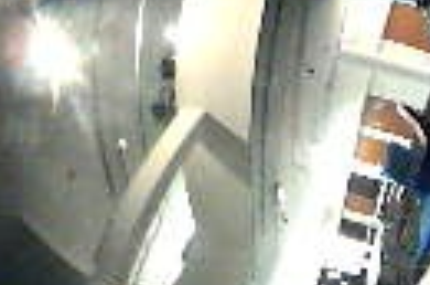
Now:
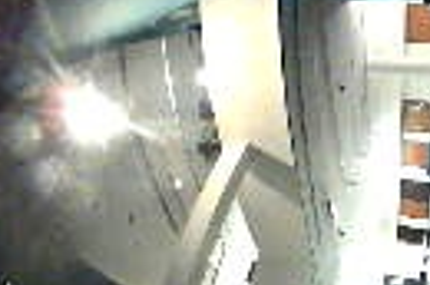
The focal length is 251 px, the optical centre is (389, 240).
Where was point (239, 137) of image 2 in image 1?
[198, 104]
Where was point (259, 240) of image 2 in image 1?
[198, 216]
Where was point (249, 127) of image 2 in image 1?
[211, 96]
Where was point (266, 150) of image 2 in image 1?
[222, 122]
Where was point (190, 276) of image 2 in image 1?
[125, 247]
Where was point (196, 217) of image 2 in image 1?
[138, 182]
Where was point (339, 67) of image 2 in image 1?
[312, 50]
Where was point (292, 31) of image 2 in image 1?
[277, 5]
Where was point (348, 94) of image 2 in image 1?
[315, 79]
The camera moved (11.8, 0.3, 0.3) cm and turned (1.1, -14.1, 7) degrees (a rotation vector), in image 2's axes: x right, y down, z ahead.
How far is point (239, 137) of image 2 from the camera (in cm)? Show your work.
Match in image 1: (198, 104)
Lens distortion: too large to triangulate
Depth ≈ 345.8 cm
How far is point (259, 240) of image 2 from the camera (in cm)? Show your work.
Match in image 1: (198, 216)
Lens distortion: too large to triangulate
Depth ≈ 454.2 cm
